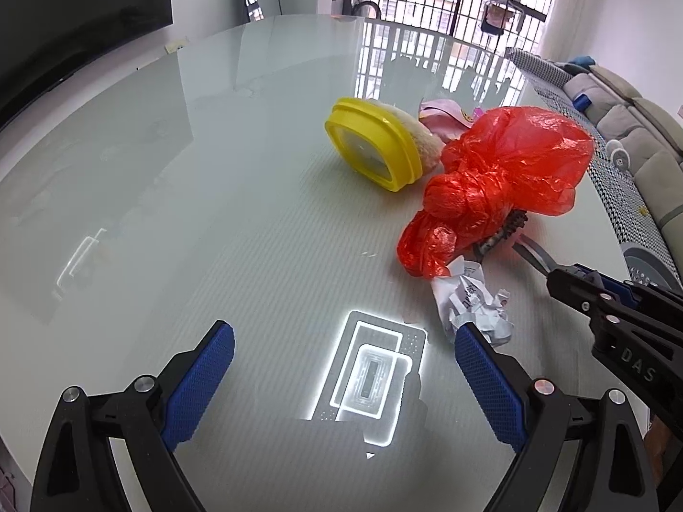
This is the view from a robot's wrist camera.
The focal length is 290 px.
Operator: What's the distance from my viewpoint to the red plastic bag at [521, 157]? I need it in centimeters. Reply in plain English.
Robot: The range from the camera to the red plastic bag at [521, 157] is 13.4 centimeters.
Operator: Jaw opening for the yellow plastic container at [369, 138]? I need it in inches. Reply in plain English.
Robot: A gripper closing on the yellow plastic container at [369, 138] needs an opening of about 2.7 inches.
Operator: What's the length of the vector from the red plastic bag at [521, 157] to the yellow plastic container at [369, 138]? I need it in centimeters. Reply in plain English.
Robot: The red plastic bag at [521, 157] and the yellow plastic container at [369, 138] sit about 8.7 centimeters from each other.
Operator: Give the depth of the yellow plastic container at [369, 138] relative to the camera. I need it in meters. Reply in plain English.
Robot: Relative to the camera, the yellow plastic container at [369, 138] sits at a depth of 0.160 meters.
